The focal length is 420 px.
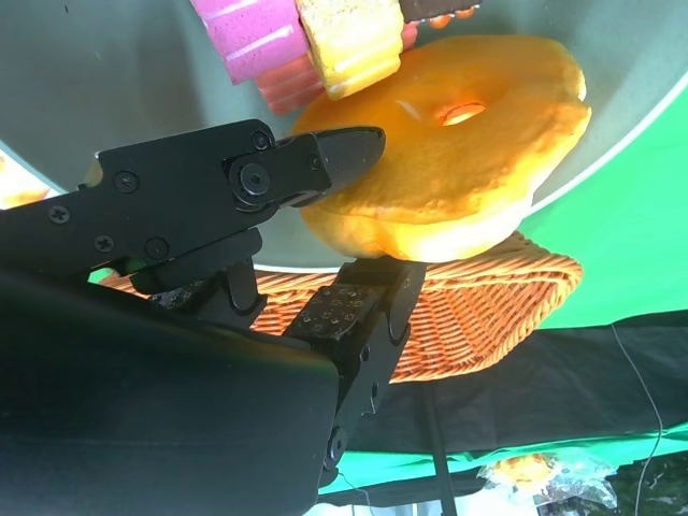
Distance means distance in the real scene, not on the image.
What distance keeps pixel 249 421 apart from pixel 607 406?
0.98 meters

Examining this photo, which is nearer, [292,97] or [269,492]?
[269,492]

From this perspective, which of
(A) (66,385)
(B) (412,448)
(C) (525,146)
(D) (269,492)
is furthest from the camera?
(B) (412,448)

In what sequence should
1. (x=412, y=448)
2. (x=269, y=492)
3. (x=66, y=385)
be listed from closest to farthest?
1. (x=66, y=385)
2. (x=269, y=492)
3. (x=412, y=448)

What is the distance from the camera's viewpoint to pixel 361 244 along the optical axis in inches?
6.14

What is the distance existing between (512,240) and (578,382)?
2.567 ft

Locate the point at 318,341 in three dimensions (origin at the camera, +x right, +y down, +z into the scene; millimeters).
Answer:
(-9, 25, 126)

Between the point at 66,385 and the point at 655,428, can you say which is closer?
the point at 66,385

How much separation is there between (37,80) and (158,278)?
0.07 m

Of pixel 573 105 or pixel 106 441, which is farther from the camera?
pixel 573 105

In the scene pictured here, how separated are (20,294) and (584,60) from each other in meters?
0.18

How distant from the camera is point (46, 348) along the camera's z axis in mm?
61

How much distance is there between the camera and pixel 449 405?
32.77 inches

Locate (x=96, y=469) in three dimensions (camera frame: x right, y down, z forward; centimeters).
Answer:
(-3.9, 3.3, 6.3)

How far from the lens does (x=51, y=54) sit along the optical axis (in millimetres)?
122

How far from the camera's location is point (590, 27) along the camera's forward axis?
14.9cm

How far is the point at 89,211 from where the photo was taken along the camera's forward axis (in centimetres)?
8.5

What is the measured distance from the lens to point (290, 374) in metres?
0.09

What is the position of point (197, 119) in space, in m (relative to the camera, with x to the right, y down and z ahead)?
(-0.063, -0.057, 0.172)

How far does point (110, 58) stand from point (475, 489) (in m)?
1.15

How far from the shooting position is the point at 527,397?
848 millimetres

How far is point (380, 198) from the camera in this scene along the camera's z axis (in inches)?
5.71

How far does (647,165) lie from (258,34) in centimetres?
29.4
